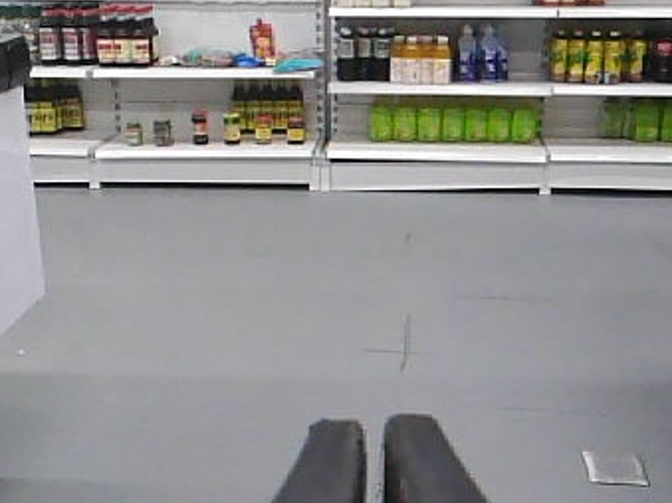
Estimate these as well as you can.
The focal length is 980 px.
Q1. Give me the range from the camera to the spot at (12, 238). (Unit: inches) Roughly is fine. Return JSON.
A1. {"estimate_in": 72}

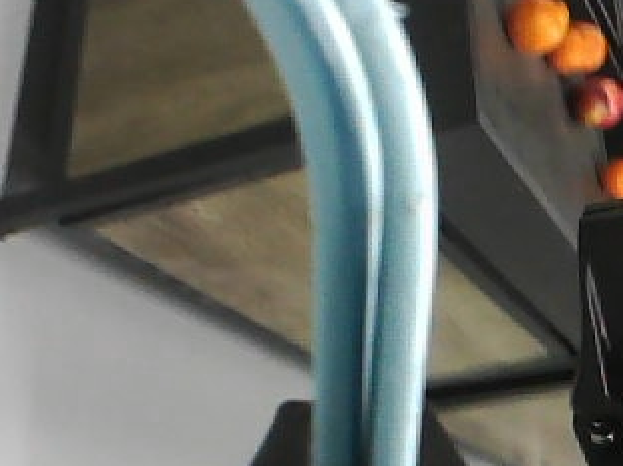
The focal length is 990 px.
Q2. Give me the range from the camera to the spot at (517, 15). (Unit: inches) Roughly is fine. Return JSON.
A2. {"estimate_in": 51}

